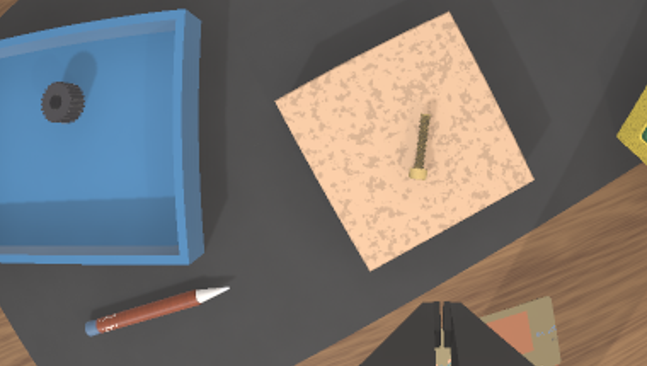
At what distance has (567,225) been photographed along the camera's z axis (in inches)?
10.77

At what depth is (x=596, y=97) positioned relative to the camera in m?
0.264

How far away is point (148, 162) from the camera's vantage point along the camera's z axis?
0.931 feet

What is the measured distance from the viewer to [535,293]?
279 millimetres

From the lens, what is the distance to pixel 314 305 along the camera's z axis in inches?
11.34

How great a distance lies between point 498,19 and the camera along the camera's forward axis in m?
0.265

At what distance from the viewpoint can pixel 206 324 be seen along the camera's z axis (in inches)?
11.57

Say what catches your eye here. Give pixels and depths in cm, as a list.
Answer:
- tray (87, 160): 28.7 cm
- bolt (421, 150): 23.9 cm
- pen (150, 310): 28.6 cm
- gear (68, 102): 26.7 cm
- card (518, 329): 28.1 cm
